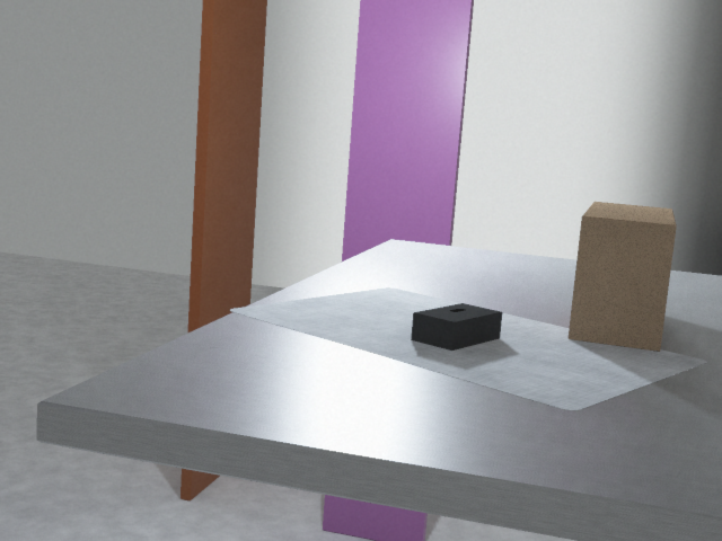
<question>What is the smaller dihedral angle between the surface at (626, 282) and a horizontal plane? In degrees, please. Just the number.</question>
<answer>90</answer>
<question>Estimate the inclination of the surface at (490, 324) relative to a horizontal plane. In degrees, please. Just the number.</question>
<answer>90</answer>
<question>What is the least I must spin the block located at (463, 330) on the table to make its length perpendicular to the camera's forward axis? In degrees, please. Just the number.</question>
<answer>50</answer>
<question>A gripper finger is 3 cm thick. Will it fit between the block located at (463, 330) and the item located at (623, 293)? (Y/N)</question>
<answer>Y</answer>
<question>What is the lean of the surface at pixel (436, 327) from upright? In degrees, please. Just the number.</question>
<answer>0</answer>
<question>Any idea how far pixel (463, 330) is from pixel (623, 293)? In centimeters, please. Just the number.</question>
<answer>17</answer>
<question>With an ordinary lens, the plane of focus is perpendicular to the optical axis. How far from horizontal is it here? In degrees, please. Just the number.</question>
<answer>80</answer>
